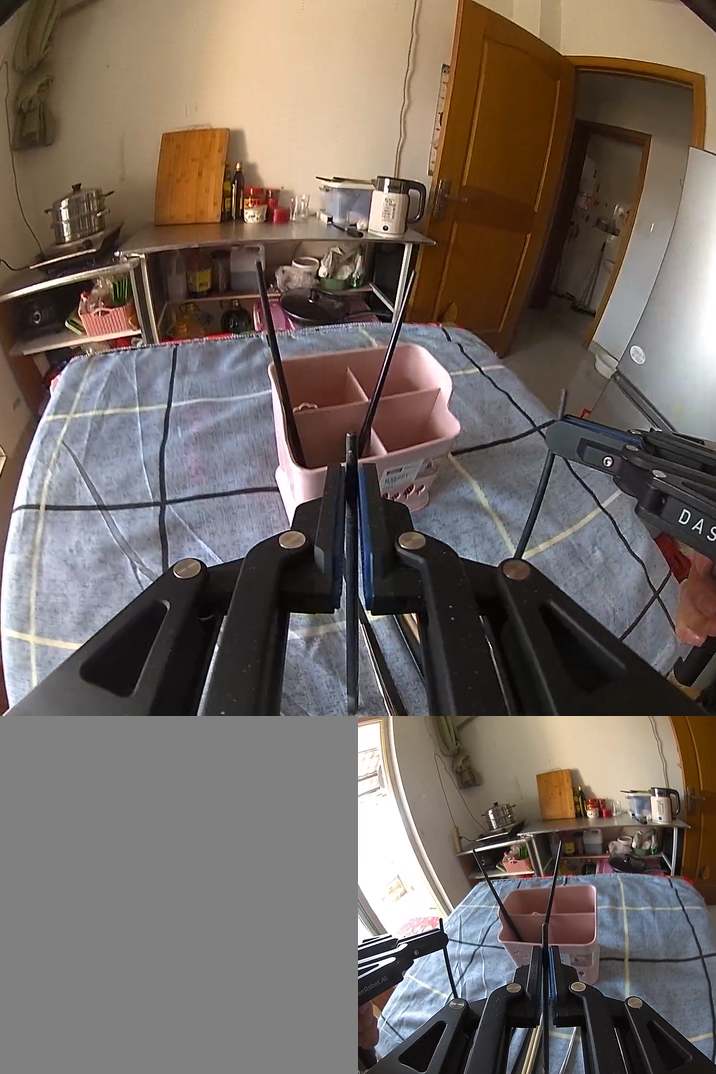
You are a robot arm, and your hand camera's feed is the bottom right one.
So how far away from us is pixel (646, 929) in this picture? 333 mm
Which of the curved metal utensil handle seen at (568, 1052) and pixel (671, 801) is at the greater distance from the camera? pixel (671, 801)
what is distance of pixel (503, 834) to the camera 1314 mm
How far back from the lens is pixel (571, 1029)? 216 mm
